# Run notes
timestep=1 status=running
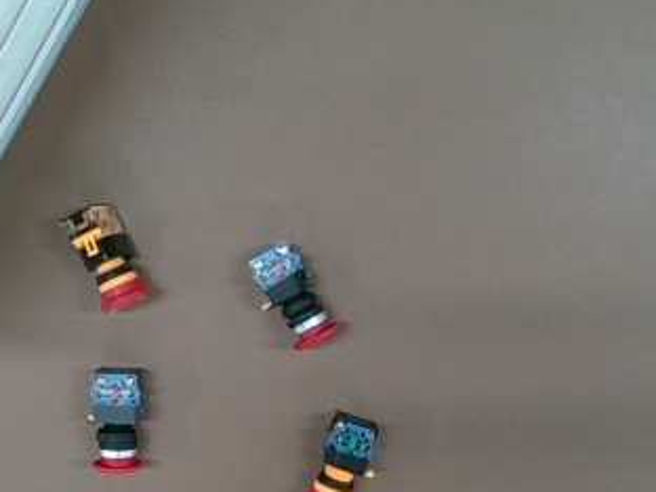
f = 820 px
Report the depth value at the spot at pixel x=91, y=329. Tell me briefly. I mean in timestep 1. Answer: Somewhere near 24.3 inches.
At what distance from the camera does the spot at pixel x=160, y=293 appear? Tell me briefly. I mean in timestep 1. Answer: About 24.4 inches.
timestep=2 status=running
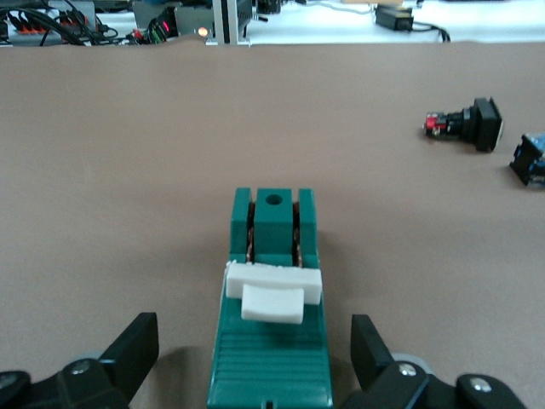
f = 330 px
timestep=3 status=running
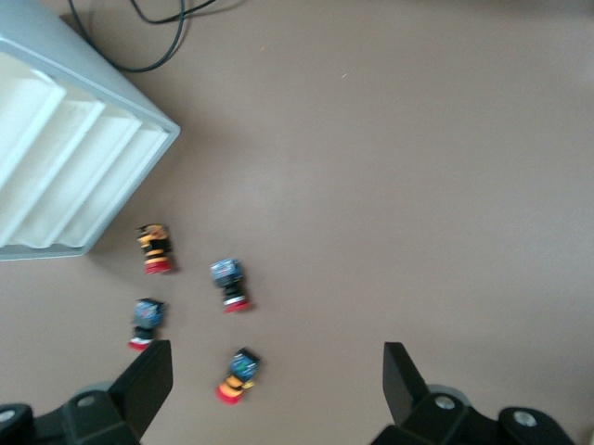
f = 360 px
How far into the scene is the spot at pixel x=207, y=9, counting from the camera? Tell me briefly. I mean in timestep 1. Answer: 24.0 inches.
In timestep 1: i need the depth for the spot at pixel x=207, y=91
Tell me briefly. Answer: 24.2 inches, roughly.
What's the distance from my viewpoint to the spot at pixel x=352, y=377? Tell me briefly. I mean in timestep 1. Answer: That's 24.8 inches.
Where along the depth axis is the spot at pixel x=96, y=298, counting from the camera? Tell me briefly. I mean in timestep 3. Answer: Close to 24.6 inches.
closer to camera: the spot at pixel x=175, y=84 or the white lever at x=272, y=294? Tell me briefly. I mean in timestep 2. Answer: The white lever at x=272, y=294.
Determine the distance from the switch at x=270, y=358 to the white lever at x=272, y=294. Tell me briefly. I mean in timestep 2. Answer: roughly 0.9 inches
